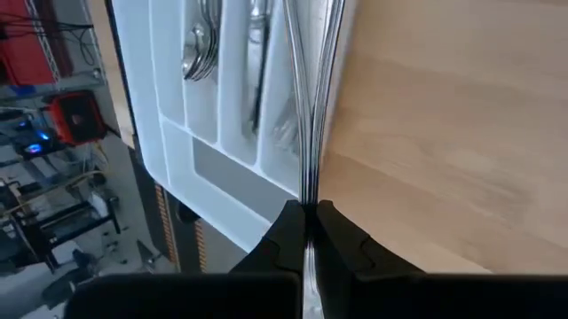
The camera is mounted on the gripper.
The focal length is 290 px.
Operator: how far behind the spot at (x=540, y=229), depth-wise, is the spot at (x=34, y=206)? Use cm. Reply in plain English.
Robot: About 331.5 centimetres further away.
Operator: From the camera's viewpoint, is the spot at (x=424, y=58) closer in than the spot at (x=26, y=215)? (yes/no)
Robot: Yes
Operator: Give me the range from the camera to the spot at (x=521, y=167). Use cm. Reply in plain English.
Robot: Somewhere near 19.2 centimetres.
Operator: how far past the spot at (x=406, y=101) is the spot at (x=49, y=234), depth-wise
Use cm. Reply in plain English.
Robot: That's about 310.7 centimetres.
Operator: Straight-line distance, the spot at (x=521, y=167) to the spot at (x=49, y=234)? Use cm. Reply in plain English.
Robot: 437.4 centimetres
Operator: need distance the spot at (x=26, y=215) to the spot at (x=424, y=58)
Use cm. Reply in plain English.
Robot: Roughly 442.3 centimetres.
